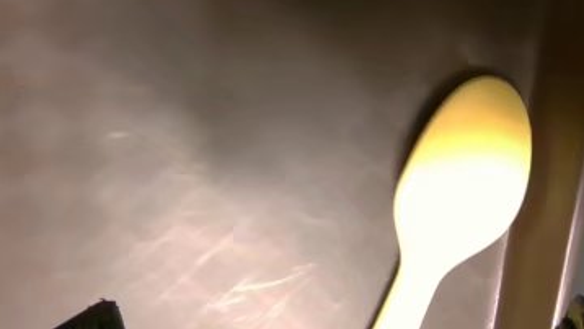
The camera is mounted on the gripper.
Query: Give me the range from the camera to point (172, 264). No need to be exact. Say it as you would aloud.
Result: fifteen centimetres
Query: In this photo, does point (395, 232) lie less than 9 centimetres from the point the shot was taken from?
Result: no
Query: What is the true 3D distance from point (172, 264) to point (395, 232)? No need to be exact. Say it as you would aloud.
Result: six centimetres
